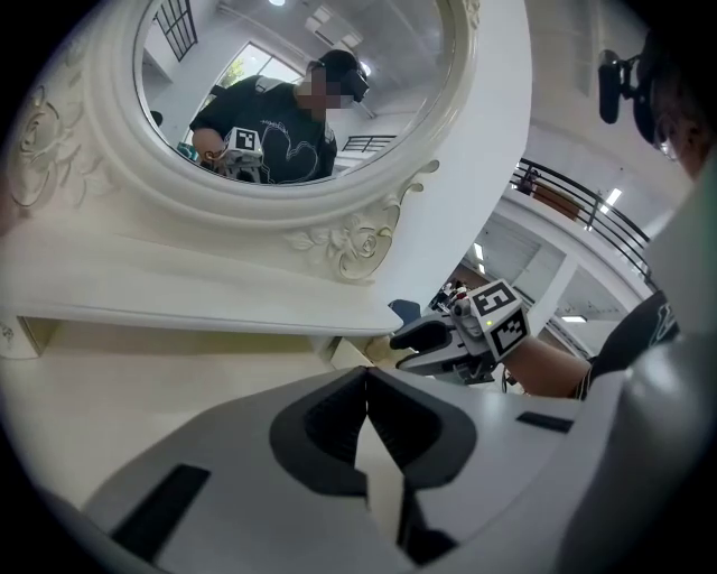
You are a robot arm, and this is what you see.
the spot at pixel (398, 146) depth from viewpoint = 25.0 centimetres
the spot at pixel (205, 286) range from camera = 13.9 centimetres
camera range to the spot at pixel (391, 358) = 33.1 centimetres
range to the spot at pixel (223, 305) = 13.8 centimetres
the spot at pixel (380, 238) range from camera = 34.1 centimetres
farther target (the spot at pixel (309, 240), the spot at pixel (412, 303)) = the spot at pixel (412, 303)
